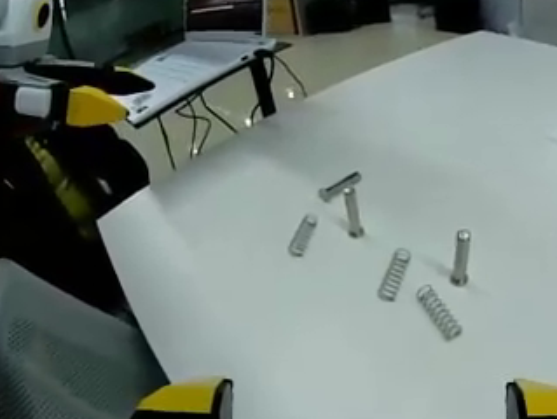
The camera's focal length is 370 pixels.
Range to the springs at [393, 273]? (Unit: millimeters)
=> Roughly 326 mm
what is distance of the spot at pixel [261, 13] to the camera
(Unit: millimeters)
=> Roughly 529 mm
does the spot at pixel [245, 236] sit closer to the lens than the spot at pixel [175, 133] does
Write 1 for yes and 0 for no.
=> 1
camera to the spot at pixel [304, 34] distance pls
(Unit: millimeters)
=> Roughly 4765 mm
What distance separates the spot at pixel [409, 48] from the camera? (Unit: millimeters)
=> Roughly 3505 mm
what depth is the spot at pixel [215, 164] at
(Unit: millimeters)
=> Roughly 593 mm
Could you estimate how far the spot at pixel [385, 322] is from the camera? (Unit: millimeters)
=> Roughly 289 mm
